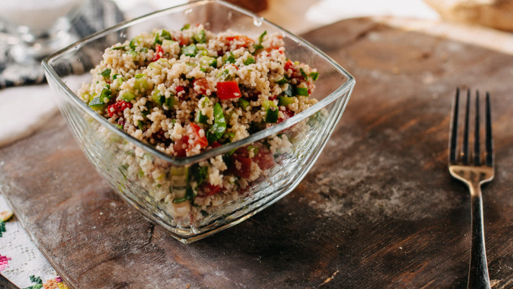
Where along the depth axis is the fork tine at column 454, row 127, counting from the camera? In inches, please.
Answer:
18.6
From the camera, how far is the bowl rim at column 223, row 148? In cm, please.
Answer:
34.2
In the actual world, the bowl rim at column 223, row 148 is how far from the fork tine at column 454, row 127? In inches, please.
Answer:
7.7
